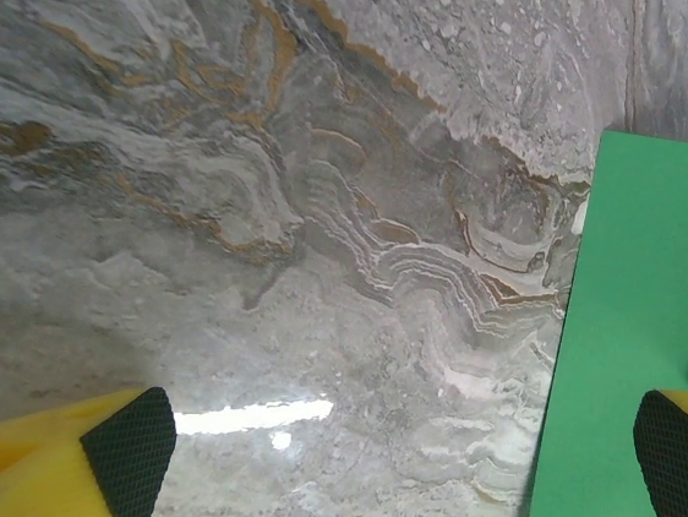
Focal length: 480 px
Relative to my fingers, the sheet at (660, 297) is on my right.
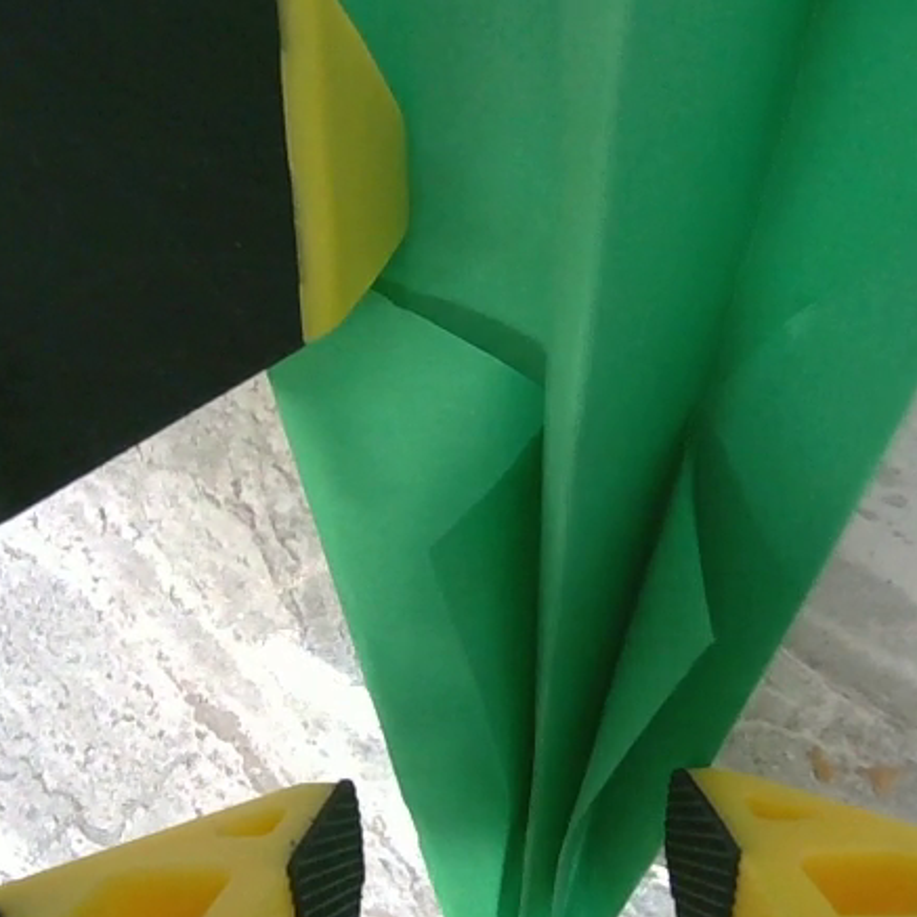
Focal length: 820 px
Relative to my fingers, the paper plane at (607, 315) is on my right.
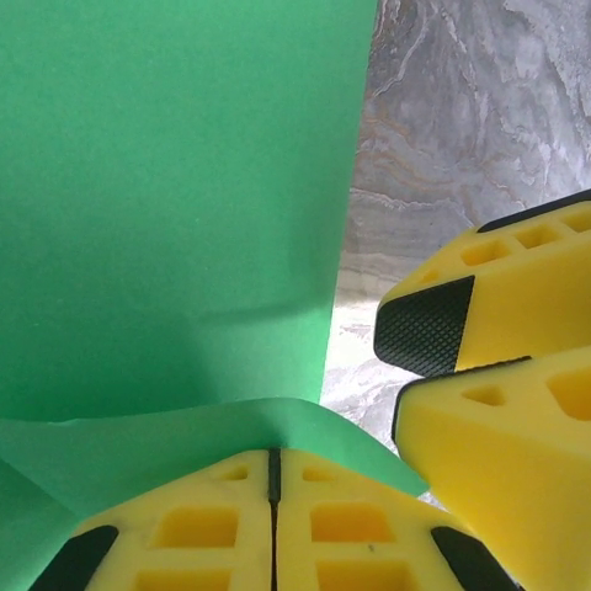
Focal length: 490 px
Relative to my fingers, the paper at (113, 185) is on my left.
